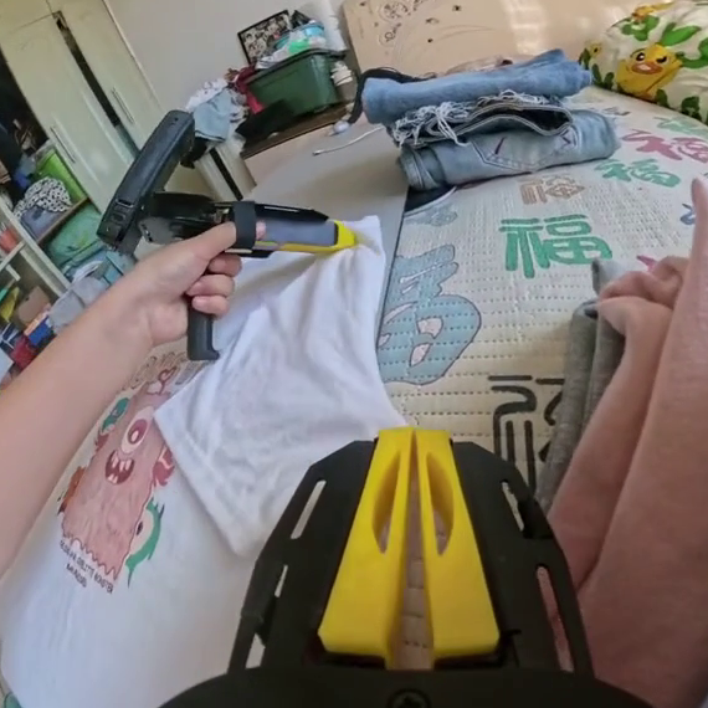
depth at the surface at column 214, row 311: 13.1 inches
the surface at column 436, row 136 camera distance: 17.6 inches
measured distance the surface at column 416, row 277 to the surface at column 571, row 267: 6.1 inches
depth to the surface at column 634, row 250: 10.8 inches
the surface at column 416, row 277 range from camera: 14.2 inches
